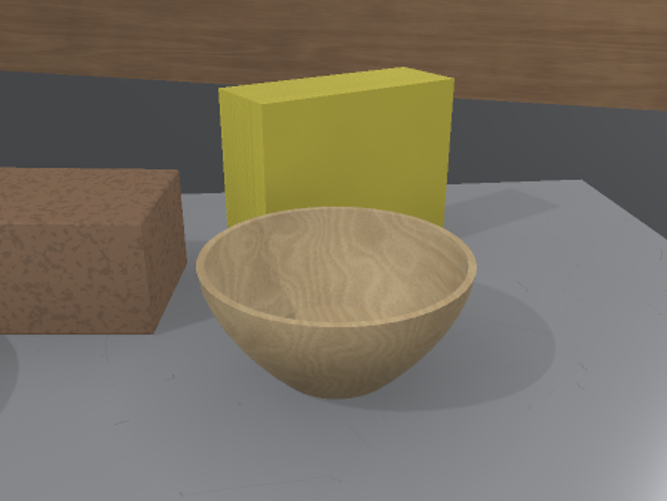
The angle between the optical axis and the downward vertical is 65°.
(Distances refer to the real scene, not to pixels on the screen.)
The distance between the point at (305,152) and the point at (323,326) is 0.098 m.
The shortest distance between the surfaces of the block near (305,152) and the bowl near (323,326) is 0.009 m.
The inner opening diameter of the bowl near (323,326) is 0.079 m.
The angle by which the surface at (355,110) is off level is 90°.
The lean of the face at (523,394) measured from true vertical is 90°.
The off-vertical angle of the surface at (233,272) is 24°.
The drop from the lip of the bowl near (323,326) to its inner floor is 0.031 m.
